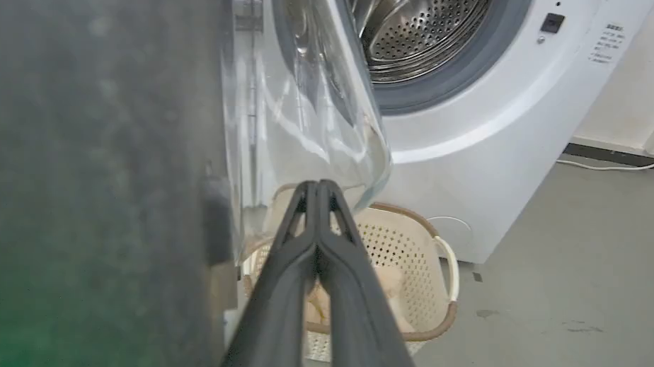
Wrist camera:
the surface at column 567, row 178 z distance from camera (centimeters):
101
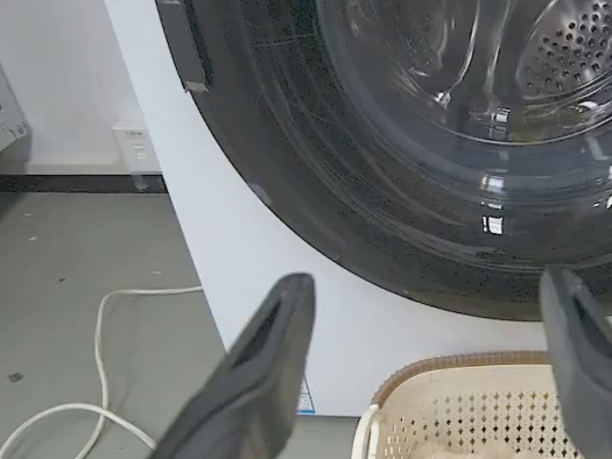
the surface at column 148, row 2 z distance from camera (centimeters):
44
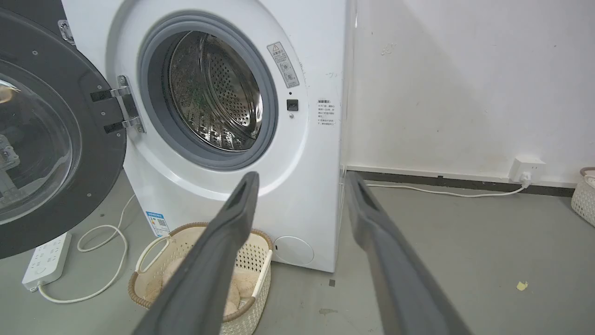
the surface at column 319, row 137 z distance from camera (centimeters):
44
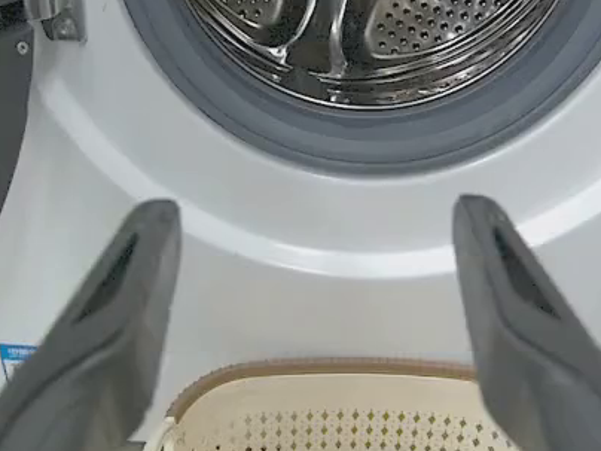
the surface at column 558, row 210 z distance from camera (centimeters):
52
